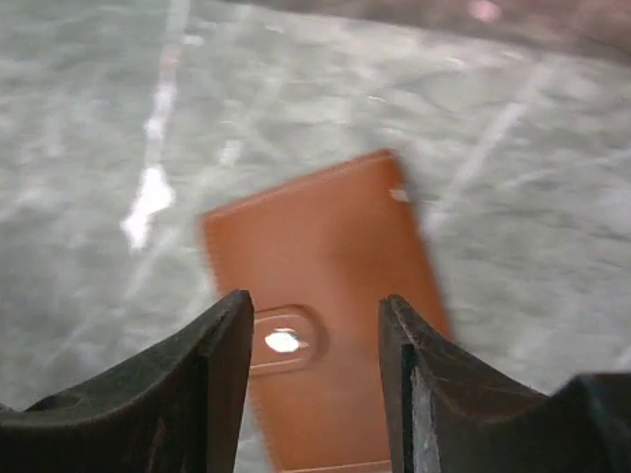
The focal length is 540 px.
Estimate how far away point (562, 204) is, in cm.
17.4
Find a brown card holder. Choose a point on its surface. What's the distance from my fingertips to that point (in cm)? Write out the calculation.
Where the fingertips would meet: at (324, 299), depth ≈ 14.9 cm
Brown card holder: at (320, 245), depth ≈ 18.6 cm
Ahead = object depth - fingertip depth = 18.6 - 14.9 = 3.7 cm
Right of the fingertips ≈ -0.2 cm
Down from the fingertips ≈ -1.4 cm
Distance = √(ahead² + right² + down²) = √(3.7² + (-0.2)² + (-1.4)²) = 4.0 cm
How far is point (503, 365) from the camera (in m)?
0.185
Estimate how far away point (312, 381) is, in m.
0.191
